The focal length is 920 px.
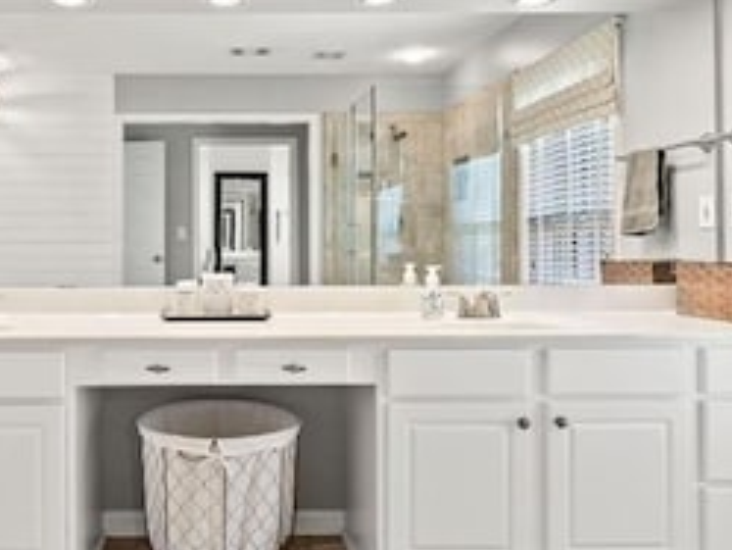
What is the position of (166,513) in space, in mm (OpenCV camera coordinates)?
(-598, 702, 2680)

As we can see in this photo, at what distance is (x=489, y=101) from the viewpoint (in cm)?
314

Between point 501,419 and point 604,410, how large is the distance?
0.97 ft

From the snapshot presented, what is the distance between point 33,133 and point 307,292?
1051mm

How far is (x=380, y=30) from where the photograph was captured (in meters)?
3.08

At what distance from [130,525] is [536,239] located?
1702mm

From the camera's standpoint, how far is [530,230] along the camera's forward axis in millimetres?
3196

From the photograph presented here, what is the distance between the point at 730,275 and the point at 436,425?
1045 mm

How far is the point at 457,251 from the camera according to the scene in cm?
316

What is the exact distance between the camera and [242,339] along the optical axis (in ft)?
8.51

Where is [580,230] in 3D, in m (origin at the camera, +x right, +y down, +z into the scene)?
(0.70, -0.15, 3.23)

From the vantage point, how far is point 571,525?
2741mm

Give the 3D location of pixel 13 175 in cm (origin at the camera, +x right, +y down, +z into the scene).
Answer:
(-117, -33, 288)

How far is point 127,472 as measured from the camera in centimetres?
315

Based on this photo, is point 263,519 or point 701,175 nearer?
point 263,519

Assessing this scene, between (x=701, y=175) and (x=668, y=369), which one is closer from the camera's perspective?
(x=668, y=369)

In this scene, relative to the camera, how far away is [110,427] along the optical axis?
3118 mm

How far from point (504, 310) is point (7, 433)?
65.4 inches

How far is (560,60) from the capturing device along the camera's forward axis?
319 cm

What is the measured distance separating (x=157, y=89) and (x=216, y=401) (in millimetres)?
1063

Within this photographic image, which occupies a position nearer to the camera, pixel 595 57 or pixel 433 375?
pixel 433 375
